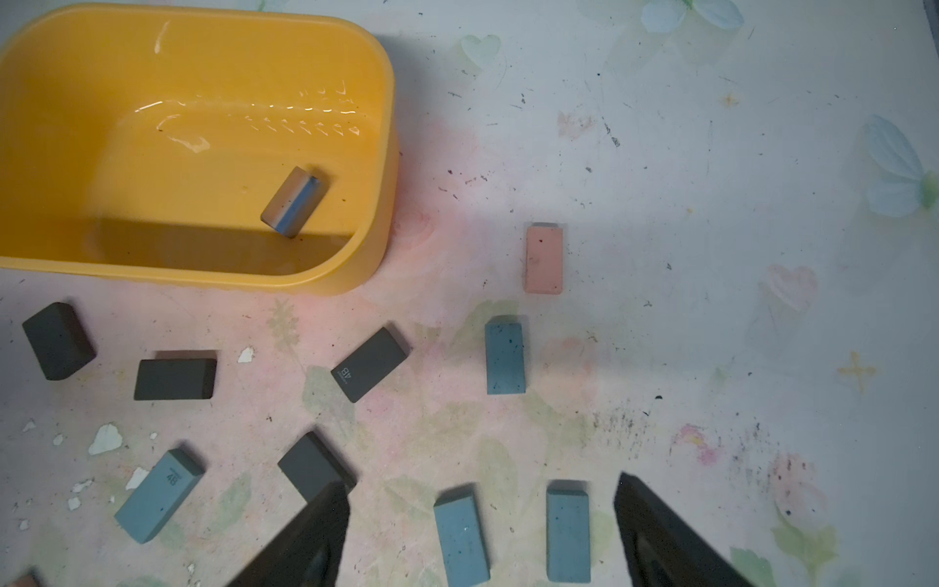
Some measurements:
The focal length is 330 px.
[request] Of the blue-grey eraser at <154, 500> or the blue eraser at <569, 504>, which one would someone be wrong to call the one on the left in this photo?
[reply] the blue eraser
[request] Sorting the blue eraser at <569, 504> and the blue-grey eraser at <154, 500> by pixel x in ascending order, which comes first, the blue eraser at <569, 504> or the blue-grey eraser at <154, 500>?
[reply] the blue-grey eraser
